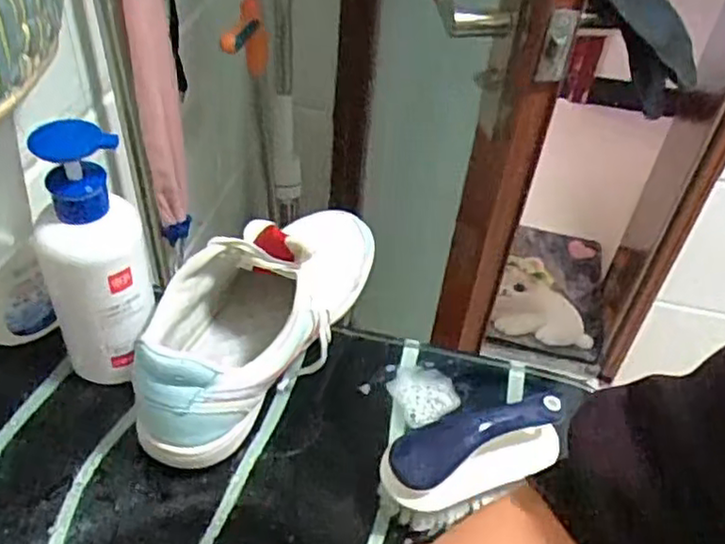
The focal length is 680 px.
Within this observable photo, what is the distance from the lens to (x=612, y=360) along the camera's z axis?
1.463 meters

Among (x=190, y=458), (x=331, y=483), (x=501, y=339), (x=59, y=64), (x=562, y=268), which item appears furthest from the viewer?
(x=562, y=268)

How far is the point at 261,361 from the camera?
1.536 feet

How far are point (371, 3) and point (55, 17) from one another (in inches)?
25.04

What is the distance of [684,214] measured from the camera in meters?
1.219

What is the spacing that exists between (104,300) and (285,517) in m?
0.202

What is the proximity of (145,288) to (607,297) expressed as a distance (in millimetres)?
1370

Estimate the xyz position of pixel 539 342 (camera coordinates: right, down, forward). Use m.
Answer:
(0.415, 0.164, 1.597)

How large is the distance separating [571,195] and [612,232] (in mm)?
184

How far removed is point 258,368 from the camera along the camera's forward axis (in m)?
0.468

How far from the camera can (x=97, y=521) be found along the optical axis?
18.11 inches

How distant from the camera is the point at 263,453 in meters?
0.516

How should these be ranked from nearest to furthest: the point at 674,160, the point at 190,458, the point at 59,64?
the point at 190,458
the point at 59,64
the point at 674,160

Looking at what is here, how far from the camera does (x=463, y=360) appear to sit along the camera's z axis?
0.579 metres

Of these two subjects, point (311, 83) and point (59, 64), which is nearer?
point (59, 64)

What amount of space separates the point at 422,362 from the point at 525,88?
242 mm

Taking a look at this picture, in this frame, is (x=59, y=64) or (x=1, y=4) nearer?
(x=1, y=4)

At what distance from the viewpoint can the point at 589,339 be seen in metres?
1.584

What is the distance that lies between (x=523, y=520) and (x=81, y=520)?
1.007 feet

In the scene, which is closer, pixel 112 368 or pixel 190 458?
pixel 190 458

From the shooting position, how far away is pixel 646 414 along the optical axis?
0.293m

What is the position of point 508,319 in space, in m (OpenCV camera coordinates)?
(0.348, 0.113, 1.624)

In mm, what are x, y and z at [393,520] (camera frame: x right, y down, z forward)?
(21, 171, 470)
